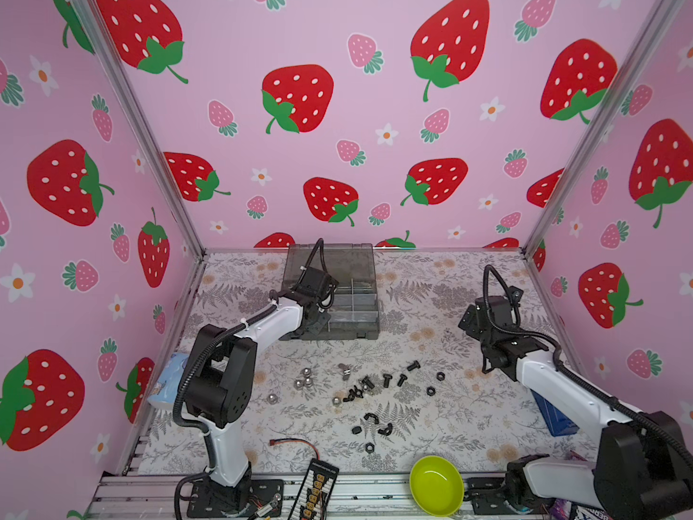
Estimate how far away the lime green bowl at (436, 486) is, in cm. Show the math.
Edges: (409, 486), (464, 486)
True size ≈ 11.7 cm
Apparent size = 464 - 409 = 55 px
Focal length ≈ 350 px
Distance from the camera = focal length × true size / apparent size = 350 × 11.7 / 55 = 74.5 cm
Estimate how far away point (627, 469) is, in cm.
41.5
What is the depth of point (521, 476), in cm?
66.1
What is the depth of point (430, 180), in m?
1.06
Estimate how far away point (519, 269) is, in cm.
119.2
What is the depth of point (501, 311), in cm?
67.0
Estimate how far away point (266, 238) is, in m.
1.24
